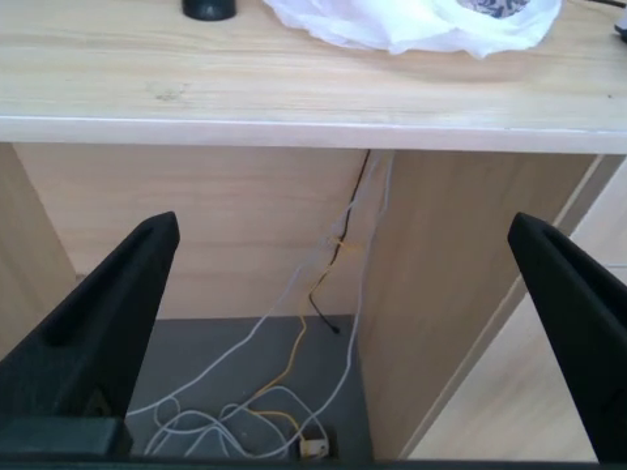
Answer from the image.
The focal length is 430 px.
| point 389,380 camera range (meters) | 0.897 |
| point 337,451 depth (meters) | 1.036 |
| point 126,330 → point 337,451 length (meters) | 1.079 |
